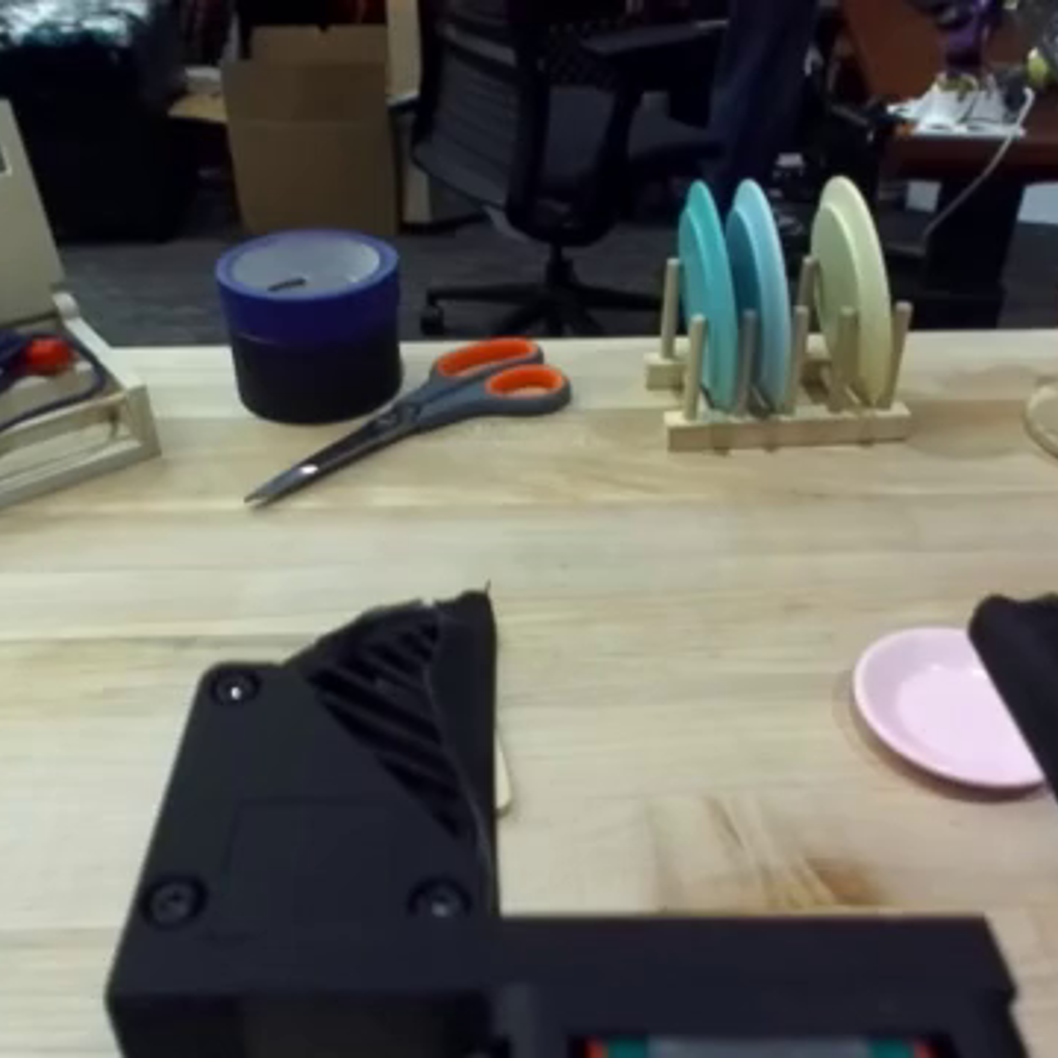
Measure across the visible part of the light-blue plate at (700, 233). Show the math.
True size: about 11.1 cm
Opposite edges: (694, 183), (722, 411)
Size in the image = sqrt((722 - 694)^2 + (411 - 183)^2) = 230 px
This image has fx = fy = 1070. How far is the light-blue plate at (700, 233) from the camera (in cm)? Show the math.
Distance from the camera = focal length * true size / size in the image = 1070 * 11.1 / 230 = 51.6 cm
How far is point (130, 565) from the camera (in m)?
0.48
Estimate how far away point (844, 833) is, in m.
0.36
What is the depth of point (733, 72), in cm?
191.9
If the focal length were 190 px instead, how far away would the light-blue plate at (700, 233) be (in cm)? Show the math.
Distance from the camera = focal length * true size / size in the image = 190 * 11.1 / 230 = 9.2 cm
